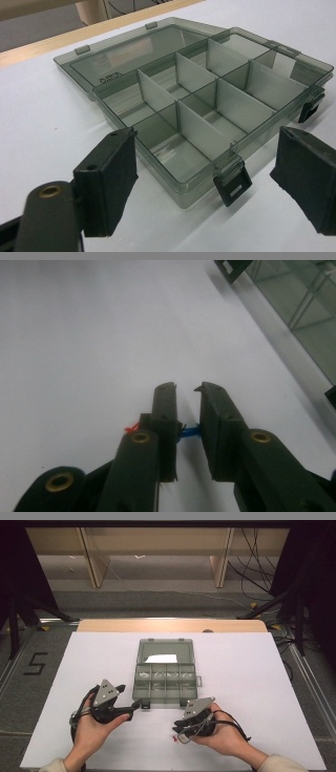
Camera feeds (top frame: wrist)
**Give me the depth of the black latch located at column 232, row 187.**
15.9 centimetres.

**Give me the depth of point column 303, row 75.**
22.8 centimetres.

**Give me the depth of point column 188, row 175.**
18.9 centimetres.

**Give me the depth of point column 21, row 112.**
25.9 centimetres.

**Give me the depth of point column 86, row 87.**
26.9 centimetres.

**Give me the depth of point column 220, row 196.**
15.7 centimetres.

